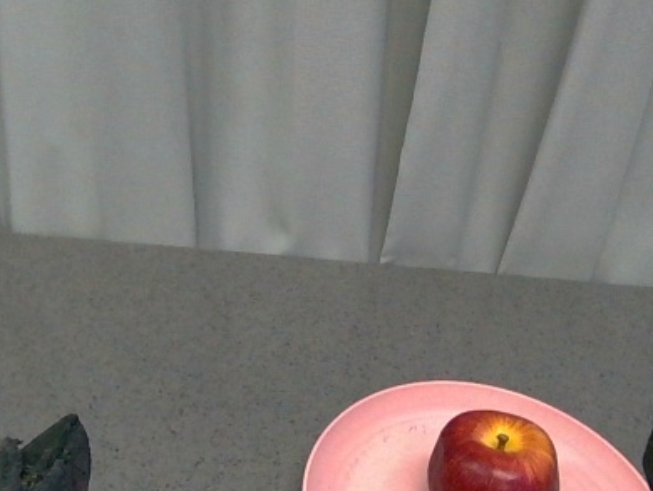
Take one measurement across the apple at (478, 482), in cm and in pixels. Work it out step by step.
Actual span ≈ 7.4 cm
Edges: (427, 482), (558, 482)
Span in pixels = 558 - 427 = 131 px
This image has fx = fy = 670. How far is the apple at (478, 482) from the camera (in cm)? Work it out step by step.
Distance from the camera = focal length × actual span / span in pixels = 670 × 7.4 / 131 = 37.8 cm
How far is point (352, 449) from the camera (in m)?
0.468
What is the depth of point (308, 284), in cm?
68.1
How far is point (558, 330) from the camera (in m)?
0.634
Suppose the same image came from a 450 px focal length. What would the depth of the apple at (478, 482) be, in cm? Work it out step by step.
Distance from the camera = focal length × actual span / span in pixels = 450 × 7.4 / 131 = 25.4 cm
